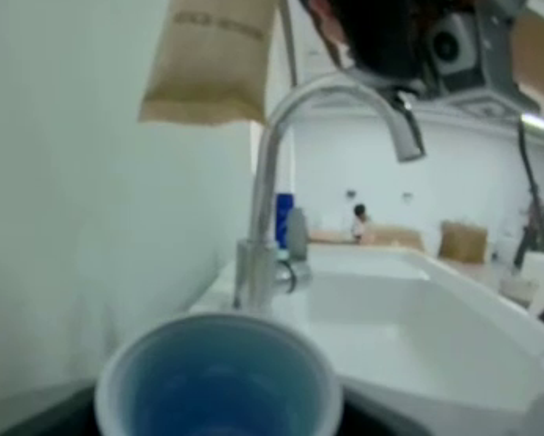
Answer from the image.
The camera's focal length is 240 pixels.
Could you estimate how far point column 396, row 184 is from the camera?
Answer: about 4.428 meters
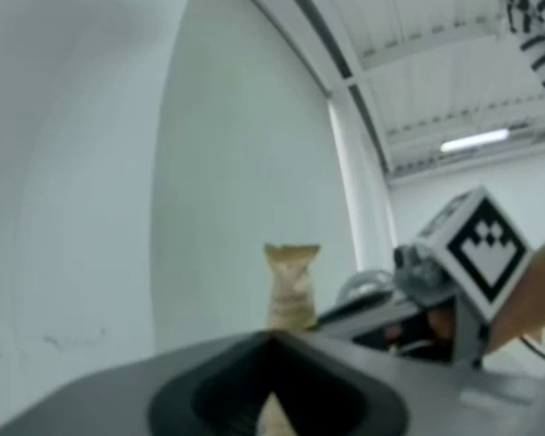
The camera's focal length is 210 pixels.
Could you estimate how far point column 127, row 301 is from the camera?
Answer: about 0.127 meters
